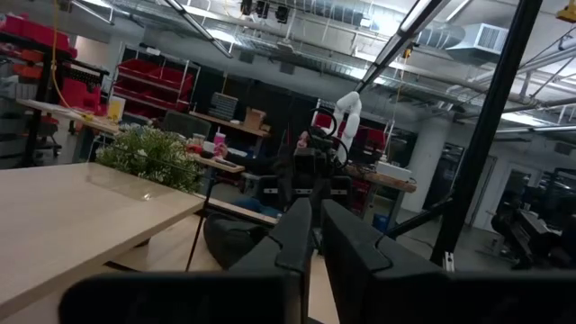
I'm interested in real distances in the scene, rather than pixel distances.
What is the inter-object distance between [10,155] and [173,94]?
5.239 ft

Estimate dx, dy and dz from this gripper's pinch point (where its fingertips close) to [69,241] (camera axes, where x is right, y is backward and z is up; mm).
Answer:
(-186, -121, -43)

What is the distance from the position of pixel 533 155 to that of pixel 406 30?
115.96 inches

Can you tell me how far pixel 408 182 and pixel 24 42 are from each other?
2.833m

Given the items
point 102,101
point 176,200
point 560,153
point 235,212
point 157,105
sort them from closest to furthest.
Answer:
point 176,200
point 235,212
point 102,101
point 157,105
point 560,153

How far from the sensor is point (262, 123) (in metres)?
3.365

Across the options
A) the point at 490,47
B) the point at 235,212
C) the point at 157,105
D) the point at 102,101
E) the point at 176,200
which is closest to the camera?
the point at 176,200

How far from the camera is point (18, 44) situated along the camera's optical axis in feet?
6.293

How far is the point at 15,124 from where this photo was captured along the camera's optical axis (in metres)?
2.127

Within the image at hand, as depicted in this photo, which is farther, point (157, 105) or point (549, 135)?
point (549, 135)

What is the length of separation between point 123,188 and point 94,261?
0.578ft

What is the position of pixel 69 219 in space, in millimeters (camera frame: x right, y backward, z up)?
(-203, -265, -50)

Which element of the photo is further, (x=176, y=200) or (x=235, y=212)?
(x=235, y=212)

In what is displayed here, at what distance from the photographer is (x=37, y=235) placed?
22.6 cm

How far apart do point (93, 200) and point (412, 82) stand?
401.5cm

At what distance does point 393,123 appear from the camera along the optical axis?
13.398 feet

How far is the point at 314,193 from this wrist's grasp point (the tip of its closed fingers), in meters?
0.434

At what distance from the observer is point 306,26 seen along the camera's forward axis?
3495mm

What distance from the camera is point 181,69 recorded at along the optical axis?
11.564 ft

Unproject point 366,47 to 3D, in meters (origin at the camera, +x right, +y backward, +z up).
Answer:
(0.924, -3.495, 1.413)

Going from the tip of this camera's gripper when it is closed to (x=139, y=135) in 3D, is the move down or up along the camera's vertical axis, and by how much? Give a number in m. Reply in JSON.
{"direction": "up", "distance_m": 0.068}

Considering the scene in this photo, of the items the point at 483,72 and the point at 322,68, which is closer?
the point at 483,72

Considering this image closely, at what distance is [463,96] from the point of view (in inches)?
143.68

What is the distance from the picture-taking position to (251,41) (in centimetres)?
394.2

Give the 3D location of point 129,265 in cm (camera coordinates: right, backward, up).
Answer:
(-25.4, -45.6, -16.0)

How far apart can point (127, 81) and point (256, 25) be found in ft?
5.354

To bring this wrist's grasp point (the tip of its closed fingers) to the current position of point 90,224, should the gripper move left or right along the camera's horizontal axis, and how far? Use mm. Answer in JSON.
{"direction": "left", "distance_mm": 195}
